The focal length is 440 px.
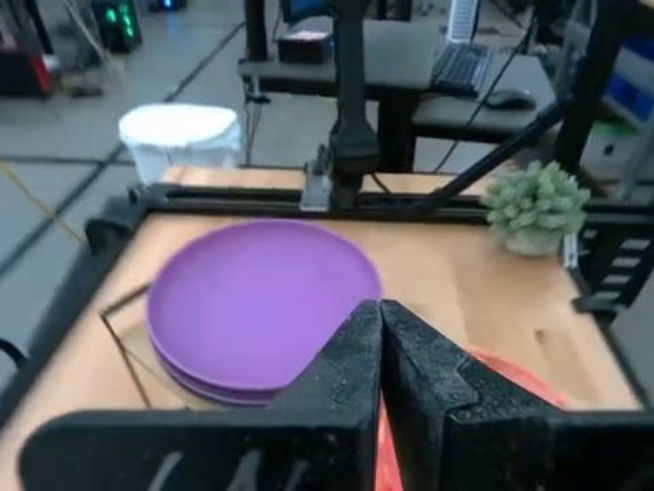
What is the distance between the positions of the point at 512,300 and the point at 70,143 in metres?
3.389

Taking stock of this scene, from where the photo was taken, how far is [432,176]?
960 mm

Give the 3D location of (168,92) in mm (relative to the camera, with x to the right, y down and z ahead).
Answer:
(-1414, -1368, 3979)

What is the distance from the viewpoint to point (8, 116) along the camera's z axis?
3528 millimetres

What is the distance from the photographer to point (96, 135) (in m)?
3.295

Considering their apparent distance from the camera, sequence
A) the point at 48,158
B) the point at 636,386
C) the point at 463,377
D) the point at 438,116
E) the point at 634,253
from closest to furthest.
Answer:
the point at 463,377, the point at 636,386, the point at 634,253, the point at 438,116, the point at 48,158

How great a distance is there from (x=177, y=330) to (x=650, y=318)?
208.2cm

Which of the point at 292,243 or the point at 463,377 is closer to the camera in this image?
the point at 463,377

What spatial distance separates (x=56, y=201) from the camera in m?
2.570

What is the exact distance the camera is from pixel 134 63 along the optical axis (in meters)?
4.656

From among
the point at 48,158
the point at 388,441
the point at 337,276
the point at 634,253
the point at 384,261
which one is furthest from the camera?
the point at 48,158

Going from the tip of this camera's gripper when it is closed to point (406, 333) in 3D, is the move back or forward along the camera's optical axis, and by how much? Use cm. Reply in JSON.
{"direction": "back", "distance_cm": 2.3}

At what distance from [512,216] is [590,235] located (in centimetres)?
26.4

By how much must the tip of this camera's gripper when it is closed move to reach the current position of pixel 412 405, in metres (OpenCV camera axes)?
(0.001, 0.008, -0.033)

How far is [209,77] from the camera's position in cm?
432.9

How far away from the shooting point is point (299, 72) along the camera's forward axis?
109.0 cm

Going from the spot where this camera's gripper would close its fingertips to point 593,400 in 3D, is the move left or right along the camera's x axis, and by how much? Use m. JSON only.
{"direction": "right", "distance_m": 0.308}

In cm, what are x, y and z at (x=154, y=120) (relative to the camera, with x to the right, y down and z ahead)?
(-72.9, -52.8, 189.0)

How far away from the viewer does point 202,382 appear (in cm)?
31.4

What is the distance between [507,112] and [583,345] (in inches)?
27.41

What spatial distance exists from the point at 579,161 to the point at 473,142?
37.9cm

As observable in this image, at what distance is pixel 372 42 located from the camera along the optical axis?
4.207ft

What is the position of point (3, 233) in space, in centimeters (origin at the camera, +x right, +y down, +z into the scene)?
(-166.9, -6.0, 231.0)

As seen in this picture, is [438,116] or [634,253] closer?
[634,253]

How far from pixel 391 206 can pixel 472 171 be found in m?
0.157

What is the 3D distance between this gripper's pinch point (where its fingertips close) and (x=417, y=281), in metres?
0.593

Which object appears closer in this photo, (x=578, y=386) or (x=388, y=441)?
(x=388, y=441)
